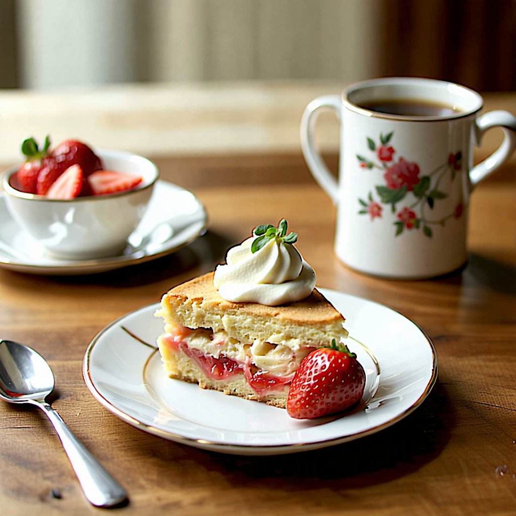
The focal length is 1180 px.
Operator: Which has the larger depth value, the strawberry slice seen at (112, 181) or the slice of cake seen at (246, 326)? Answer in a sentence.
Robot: Of the strawberry slice seen at (112, 181) and the slice of cake seen at (246, 326), the more remote from the camera is the strawberry slice.
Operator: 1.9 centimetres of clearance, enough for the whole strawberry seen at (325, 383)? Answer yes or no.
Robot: no
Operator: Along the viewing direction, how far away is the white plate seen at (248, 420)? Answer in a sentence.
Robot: From the lens, the white plate seen at (248, 420) is about 62.0 centimetres away.
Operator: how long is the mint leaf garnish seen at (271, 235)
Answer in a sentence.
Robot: The real-world length of the mint leaf garnish seen at (271, 235) comes to approximately 2.5 centimetres.
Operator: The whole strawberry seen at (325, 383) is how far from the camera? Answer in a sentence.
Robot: The distance between the lens and the whole strawberry seen at (325, 383) is 60.1 centimetres.
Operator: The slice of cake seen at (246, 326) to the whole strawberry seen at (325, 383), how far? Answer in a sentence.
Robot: The vector from the slice of cake seen at (246, 326) to the whole strawberry seen at (325, 383) has a length of 6.8 centimetres.
